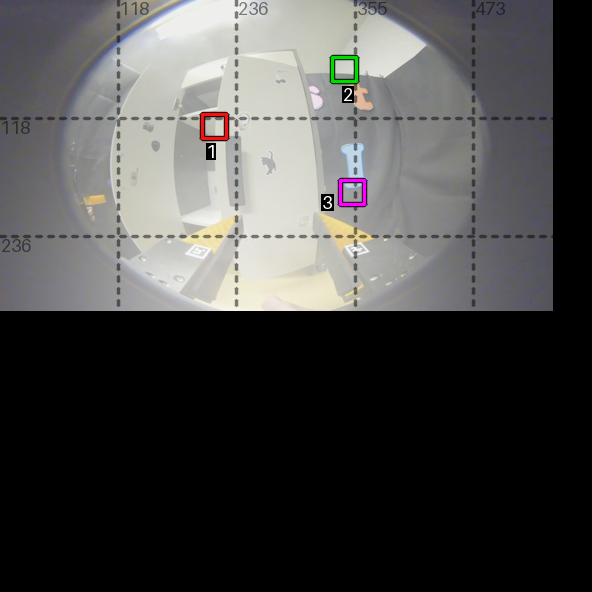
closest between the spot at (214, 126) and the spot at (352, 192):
the spot at (214, 126)
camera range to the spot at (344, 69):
1.43 m
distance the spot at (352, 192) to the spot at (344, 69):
1.90 m
